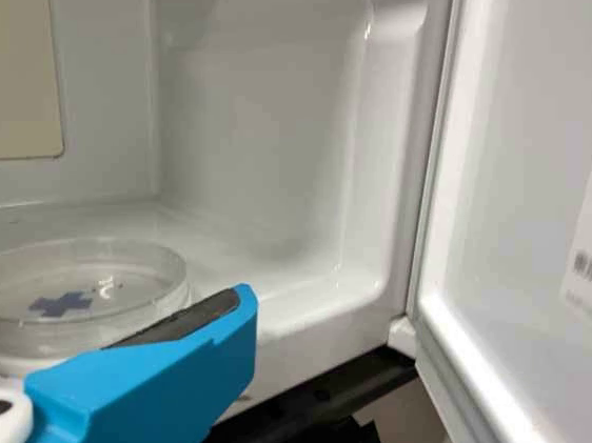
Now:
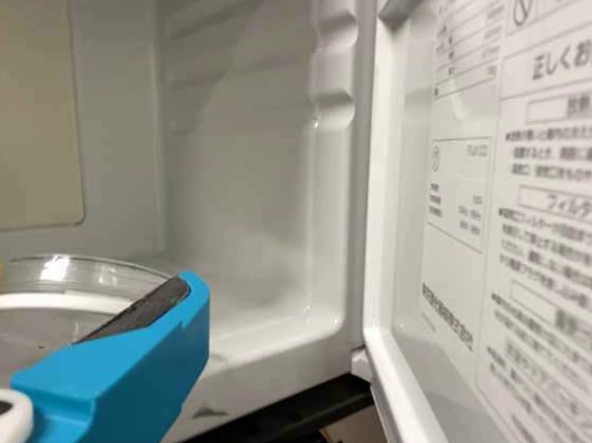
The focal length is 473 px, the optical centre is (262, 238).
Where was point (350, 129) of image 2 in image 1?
[418, 36]
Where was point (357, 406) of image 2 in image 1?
[396, 383]
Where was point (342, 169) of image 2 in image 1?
[401, 93]
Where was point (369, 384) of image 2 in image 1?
[412, 360]
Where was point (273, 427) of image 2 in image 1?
[301, 413]
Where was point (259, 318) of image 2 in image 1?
[281, 278]
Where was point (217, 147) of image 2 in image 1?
[228, 67]
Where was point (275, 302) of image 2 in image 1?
[297, 258]
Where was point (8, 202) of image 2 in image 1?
out of view
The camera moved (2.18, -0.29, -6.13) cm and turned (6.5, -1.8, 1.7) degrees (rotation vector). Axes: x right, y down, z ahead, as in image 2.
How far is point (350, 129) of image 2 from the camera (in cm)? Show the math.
Match in image 1: (418, 36)
Lens distortion: small
Without the rotation = (418, 36) rotated by (-6.5, 1.8, -1.7) degrees = (423, 90)
Parallax in x = 423 - 350 = 73 px
Pixels from centre = 423 - 262 = 161 px
Depth = (focal length * move right - pixels from centre * move ahead) / parallax = (473 * 2.18 - 161 * (-6.13)) / 73 = (1031.14 - (-986.93)) / 73 = 2018.07 / 73 = 27.6 cm
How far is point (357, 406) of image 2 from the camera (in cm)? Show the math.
Match in image 1: (396, 383)
Lens distortion: small
Without the rotation = (396, 383) rotated by (-6.5, 1.8, -1.7) degrees = (424, 441)
Parallax in x = 424 - 357 = 67 px
Pixels from centre = 424 - 262 = 162 px
Depth = (focal length * move right - pixels from centre * move ahead) / parallax = (473 * 2.18 - 162 * (-6.13)) / 67 = (1031.14 - (-993.06)) / 67 = 2024.2 / 67 = 30.2 cm
